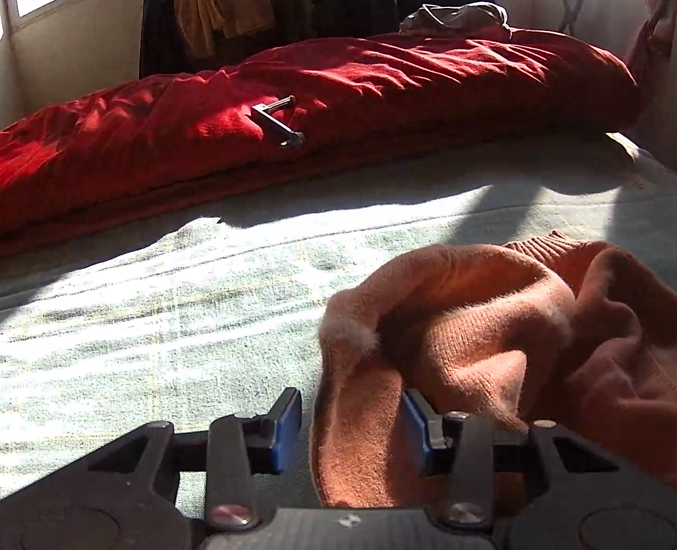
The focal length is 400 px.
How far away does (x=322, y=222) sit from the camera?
448mm

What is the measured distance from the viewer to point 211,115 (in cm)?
54.2

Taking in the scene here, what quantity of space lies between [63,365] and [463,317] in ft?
1.169

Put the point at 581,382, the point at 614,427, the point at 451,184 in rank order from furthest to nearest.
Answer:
the point at 451,184 → the point at 581,382 → the point at 614,427

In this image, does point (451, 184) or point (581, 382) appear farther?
point (451, 184)

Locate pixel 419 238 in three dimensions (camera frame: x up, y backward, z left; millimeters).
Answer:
(39, -413, -84)

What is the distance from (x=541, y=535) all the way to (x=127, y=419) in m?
0.307

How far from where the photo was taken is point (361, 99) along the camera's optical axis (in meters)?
0.534

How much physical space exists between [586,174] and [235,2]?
132.4cm

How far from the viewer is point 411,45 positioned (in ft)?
2.389

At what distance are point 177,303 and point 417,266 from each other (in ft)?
0.853

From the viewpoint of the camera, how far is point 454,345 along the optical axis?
0.180 m

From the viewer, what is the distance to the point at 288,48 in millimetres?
777

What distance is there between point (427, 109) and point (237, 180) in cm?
29.5

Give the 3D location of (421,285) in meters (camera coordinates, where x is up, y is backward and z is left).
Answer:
(-0.005, -0.202, -0.043)

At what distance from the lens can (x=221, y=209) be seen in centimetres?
50.0

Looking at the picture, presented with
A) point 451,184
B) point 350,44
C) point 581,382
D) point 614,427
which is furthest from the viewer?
point 350,44

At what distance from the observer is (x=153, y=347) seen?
328mm

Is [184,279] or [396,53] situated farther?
[396,53]

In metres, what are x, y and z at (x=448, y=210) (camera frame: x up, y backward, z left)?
(0.077, -0.450, -0.127)

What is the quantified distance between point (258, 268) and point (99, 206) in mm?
312

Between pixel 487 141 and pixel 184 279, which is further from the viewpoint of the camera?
pixel 487 141

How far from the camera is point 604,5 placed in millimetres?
1365
